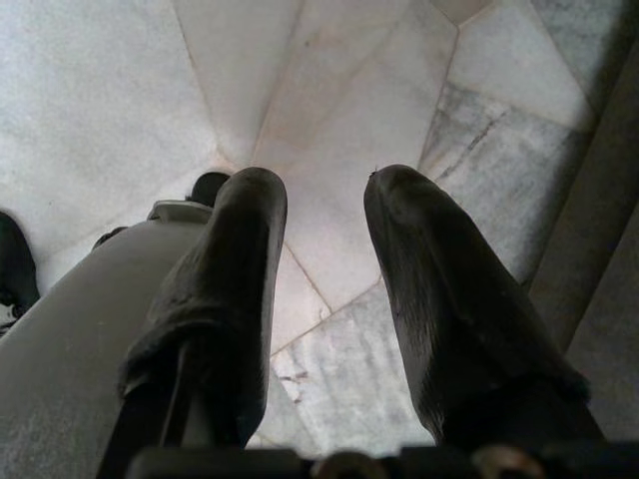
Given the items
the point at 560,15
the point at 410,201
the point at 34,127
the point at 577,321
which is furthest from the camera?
the point at 560,15

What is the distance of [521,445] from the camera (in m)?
0.06

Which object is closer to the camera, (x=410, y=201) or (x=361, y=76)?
(x=410, y=201)

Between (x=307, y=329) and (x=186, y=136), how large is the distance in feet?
1.16

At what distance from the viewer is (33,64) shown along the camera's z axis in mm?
538

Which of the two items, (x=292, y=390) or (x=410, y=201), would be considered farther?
(x=292, y=390)

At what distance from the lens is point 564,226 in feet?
1.85

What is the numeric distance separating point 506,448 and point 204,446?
0.04 m

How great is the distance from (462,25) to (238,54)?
338 millimetres

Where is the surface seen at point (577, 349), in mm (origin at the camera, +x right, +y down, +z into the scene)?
(307, 138, 469)

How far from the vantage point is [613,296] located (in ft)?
1.45

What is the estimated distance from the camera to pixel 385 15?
1.910ft

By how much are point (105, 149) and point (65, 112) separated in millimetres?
70

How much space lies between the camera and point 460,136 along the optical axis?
630 millimetres

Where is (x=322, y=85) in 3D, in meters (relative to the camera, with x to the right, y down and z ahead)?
(0.007, -0.217, 0.588)

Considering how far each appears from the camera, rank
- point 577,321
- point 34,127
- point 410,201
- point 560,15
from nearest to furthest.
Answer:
point 410,201 < point 577,321 < point 34,127 < point 560,15

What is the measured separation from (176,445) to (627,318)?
50.2 cm

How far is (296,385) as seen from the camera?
2.196 ft

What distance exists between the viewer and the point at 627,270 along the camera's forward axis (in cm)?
43.9

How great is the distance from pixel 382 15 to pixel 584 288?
1.519ft

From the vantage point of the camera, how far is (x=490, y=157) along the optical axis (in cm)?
64.2

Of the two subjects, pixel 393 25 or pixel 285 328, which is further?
pixel 285 328

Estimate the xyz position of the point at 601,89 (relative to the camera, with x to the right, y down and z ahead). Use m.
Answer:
(0.458, -0.232, 0.643)
